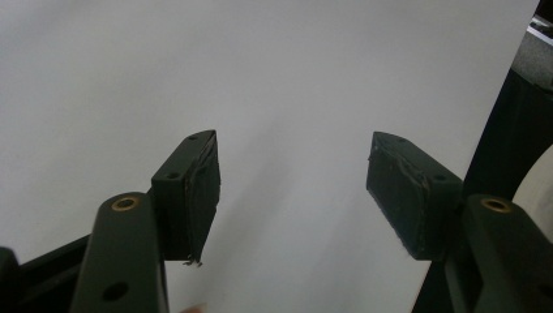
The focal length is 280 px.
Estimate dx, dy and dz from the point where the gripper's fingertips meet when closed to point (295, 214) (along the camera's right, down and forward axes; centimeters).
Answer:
(0.6, 3.7, 4.9)

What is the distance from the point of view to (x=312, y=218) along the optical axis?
0.518 feet

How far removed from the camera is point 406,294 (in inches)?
6.03

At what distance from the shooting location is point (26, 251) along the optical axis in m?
0.129

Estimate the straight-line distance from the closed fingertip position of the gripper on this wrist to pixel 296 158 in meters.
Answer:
0.062

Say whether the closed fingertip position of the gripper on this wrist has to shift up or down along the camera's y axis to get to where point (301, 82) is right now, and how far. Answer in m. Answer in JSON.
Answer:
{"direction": "up", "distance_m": 0.044}

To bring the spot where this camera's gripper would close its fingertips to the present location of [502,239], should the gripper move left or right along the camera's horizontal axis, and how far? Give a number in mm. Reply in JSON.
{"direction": "right", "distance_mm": 43}

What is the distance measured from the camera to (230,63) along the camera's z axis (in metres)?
0.183

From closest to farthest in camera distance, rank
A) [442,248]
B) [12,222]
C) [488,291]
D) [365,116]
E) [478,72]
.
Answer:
[488,291] → [442,248] → [12,222] → [365,116] → [478,72]

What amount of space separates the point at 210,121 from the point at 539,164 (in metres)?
0.319

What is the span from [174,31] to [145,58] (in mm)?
27

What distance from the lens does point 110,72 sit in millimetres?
166

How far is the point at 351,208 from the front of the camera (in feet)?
0.539

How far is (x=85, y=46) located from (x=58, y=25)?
2.2 centimetres

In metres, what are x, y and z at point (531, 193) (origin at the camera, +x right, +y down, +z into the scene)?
(0.238, 0.034, 0.262)

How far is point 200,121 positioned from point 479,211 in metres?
0.140

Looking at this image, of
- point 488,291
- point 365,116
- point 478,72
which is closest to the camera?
point 488,291

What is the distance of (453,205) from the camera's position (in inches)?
2.92

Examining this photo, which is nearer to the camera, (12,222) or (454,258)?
(454,258)

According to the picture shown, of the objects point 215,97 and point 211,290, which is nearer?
point 211,290

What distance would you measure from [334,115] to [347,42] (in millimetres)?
63

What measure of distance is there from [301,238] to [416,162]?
0.087 metres

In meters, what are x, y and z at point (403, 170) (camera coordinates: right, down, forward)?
(0.038, 0.004, 0.084)

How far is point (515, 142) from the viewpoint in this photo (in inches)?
11.18

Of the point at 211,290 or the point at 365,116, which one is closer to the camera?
the point at 211,290

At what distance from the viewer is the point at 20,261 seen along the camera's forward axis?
5.01 inches

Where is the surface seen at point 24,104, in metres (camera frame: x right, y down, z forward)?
(-0.136, -0.028, 0.151)
